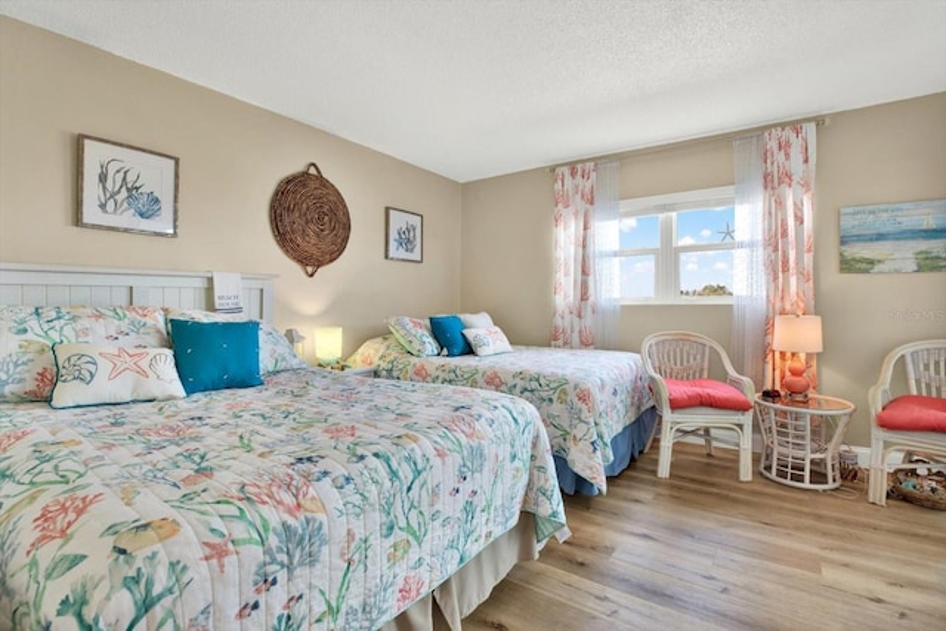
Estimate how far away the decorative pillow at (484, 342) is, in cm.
347.5
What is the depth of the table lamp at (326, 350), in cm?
317.4
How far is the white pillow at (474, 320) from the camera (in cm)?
382.2
